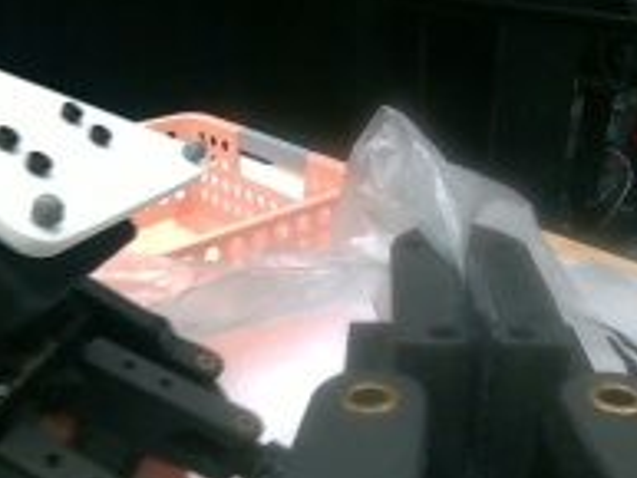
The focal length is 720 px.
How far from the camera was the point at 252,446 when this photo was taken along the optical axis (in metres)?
0.187

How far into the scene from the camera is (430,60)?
1513mm

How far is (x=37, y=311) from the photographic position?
137mm

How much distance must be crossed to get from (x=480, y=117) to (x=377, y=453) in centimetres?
150.1

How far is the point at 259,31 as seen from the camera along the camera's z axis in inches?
61.84

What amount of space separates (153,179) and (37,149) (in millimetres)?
22

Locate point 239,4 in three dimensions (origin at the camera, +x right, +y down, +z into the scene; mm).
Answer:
(-159, -483, 1521)

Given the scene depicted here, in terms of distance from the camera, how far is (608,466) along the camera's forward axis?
0.060m

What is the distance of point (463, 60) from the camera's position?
146.8cm

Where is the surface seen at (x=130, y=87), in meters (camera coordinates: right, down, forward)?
(-0.336, -0.275, 1.354)

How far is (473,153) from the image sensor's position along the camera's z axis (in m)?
1.546

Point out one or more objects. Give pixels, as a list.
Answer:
- film (407, 166)

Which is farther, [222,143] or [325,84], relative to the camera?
[325,84]

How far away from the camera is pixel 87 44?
1264 millimetres

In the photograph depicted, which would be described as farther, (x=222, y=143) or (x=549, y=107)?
(x=549, y=107)

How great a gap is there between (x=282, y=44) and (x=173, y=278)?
1.240 meters

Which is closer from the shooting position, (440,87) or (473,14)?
(473,14)

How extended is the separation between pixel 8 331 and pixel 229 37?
1449 millimetres
